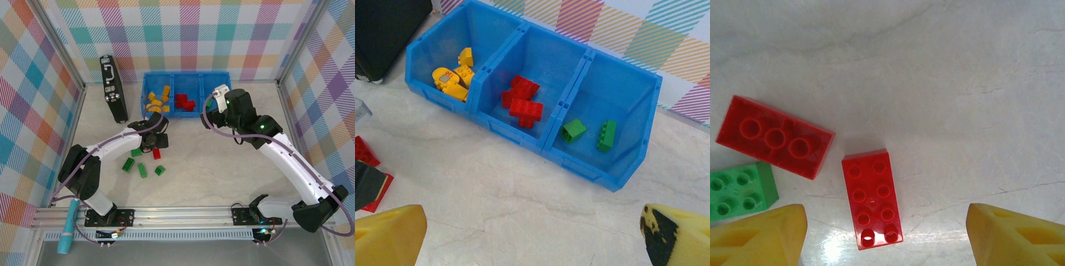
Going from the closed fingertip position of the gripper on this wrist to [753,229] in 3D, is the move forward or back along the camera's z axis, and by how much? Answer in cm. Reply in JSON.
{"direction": "back", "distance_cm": 2.4}

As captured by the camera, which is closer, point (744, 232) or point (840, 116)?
point (744, 232)

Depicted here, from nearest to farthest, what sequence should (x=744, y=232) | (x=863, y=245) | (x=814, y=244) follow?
(x=744, y=232) < (x=863, y=245) < (x=814, y=244)

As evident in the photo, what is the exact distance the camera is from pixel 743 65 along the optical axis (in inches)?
5.95

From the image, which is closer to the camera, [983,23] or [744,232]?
[744,232]

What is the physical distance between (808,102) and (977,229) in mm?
130

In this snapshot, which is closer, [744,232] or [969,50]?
[744,232]

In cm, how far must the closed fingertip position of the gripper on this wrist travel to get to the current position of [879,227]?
6.2

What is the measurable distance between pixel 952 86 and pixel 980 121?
1.35 inches

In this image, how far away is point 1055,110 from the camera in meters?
0.170

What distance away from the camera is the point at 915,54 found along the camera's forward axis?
0.159 m

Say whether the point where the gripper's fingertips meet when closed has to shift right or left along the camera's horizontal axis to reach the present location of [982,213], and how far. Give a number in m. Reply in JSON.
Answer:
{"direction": "right", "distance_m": 0.035}

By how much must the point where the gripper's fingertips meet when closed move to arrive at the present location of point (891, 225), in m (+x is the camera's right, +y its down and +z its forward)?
(0.005, 0.028, 0.056)

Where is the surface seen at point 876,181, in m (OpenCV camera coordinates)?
(-0.006, 0.032, 0.146)

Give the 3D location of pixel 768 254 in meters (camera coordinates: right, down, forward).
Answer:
(-0.035, 0.036, 0.065)

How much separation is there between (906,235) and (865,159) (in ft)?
0.240

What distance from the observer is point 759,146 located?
0.447 feet

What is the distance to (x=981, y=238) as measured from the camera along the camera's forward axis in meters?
0.081

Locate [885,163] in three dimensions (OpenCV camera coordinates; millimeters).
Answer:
(0, 20, 144)

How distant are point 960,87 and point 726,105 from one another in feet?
0.559

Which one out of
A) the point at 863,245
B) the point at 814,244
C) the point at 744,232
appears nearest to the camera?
the point at 744,232

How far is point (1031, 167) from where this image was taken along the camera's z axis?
0.172 m

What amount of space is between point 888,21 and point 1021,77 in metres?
0.110

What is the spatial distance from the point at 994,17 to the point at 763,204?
8.27 inches

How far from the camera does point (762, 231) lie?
0.067 meters

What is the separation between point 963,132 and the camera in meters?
0.166

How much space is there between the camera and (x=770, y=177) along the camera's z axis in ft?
0.502
